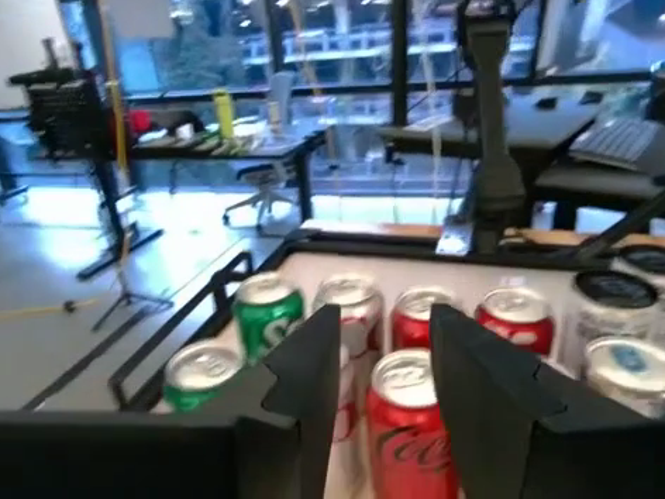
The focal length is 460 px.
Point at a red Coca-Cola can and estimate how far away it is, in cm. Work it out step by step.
Position in the image: (514, 307)
Edge pixels: (485, 297), (554, 332)
Size in the image = √((554 - 485)² + (332 - 297)²) = 77 px
Physical size ≈ 5.8 cm
Depth = focal length · physical size / size in the image = 460 · 5.8 / 77 = 34.6 cm
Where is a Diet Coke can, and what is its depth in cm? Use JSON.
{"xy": [348, 289], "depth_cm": 41.1}
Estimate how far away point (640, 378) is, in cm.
26.8
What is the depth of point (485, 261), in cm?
77.4
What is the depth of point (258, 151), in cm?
226.0
